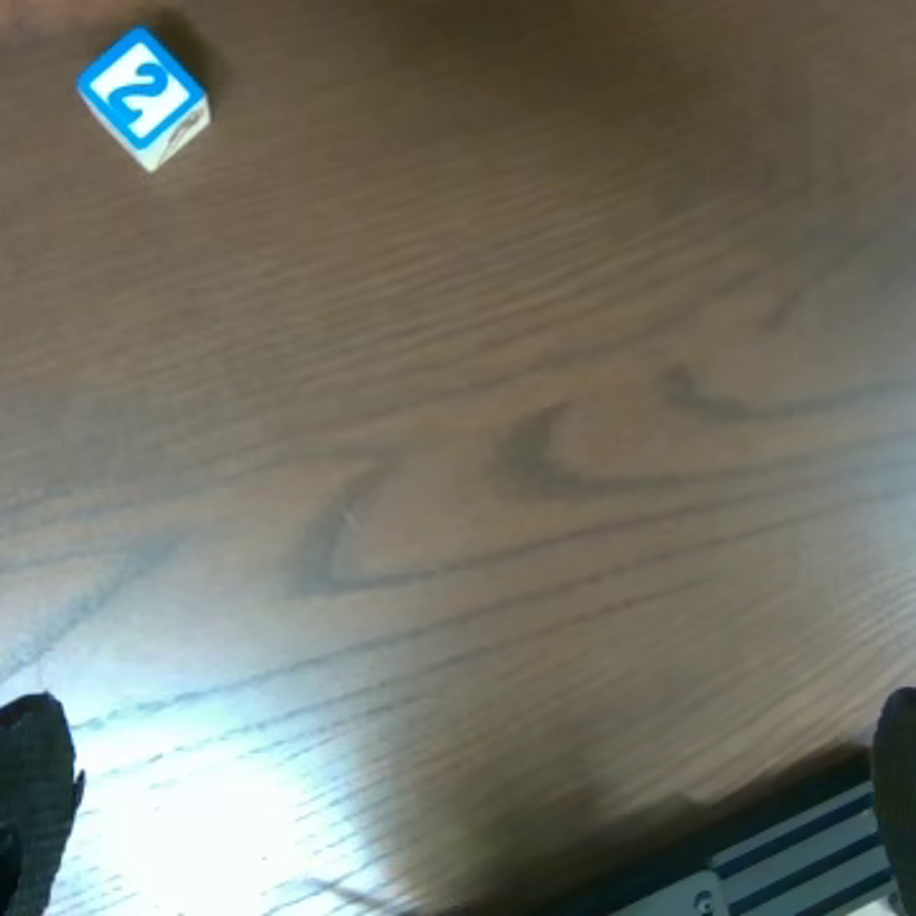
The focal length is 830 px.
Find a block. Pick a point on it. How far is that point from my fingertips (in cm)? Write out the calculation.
Where the fingertips would meet: pixel (459, 758), depth ≈ 9.5 cm
Block: pixel (143, 92), depth ≈ 26.6 cm
Ahead = object depth - fingertip depth = 26.6 - 9.5 = 17.1 cm
Right of the fingertips ≈ -10.2 cm
Down from the fingertips ≈ -15.2 cm
Total distance = √(ahead² + right² + down²) = √(17.1² + (-10.2)² + (-15.2)²) = 25.0 cm
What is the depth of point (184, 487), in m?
0.310
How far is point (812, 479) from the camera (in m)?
0.374
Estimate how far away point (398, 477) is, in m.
0.329
